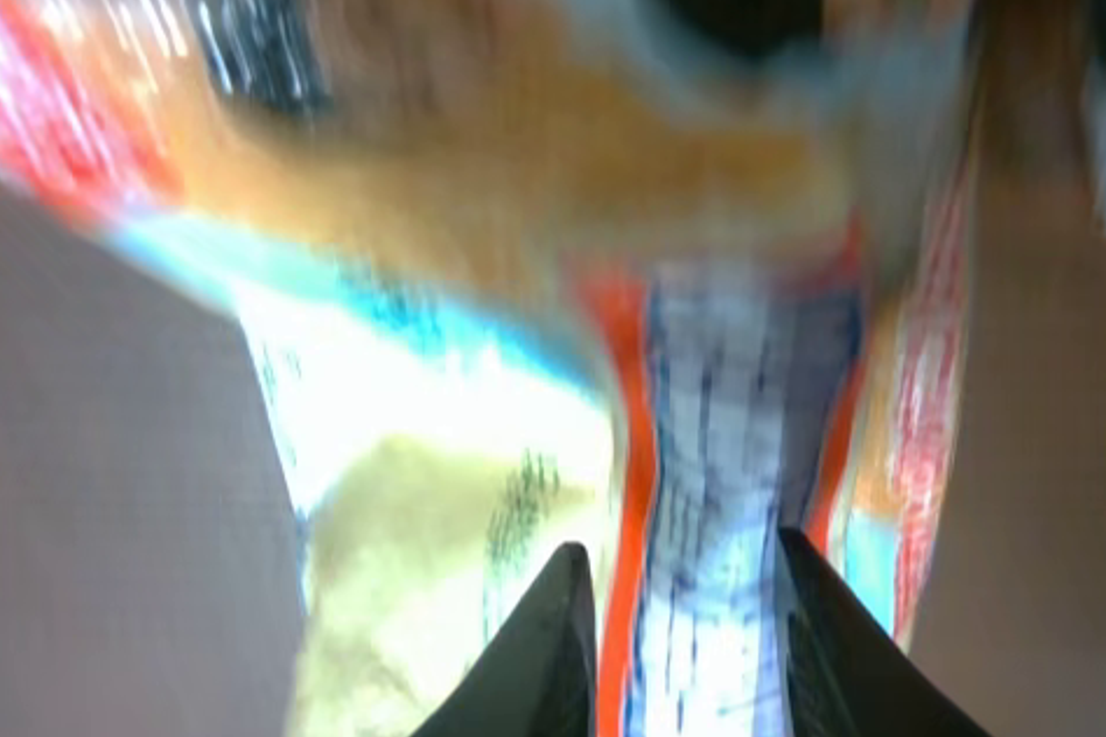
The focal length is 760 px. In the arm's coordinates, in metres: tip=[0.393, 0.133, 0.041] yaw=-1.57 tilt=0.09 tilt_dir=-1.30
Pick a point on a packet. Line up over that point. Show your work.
Packet: pixel (554, 208)
Going straight down, the gripper lands at: (640, 403)
Gap right in the picture ≈ -0.013 m
Gap up in the picture ≈ 0.038 m
Picture right, in the arm's axes = (cos(yaw), sin(yaw)) = (cos(-1.57), sin(-1.57)) = (0.001, -1.000)
Picture up, in the arm's axes = (-sin(yaw), cos(yaw)) = (1.000, 0.001)
Move = gap right * picture right + gap up * picture up = -0.013 * (0.001, -1.000) + 0.038 * (1.000, 0.001) = (0.038, 0.013) m
Goal = tip + move = (0.393, 0.133) + (0.038, 0.013) = (0.431, 0.146) m
Distance to move = sqrt(0.038^2 + 0.013^2) = 0.040 m
Lined up before moving (within 0.02 m)? 0.040 >= 0.02, so no
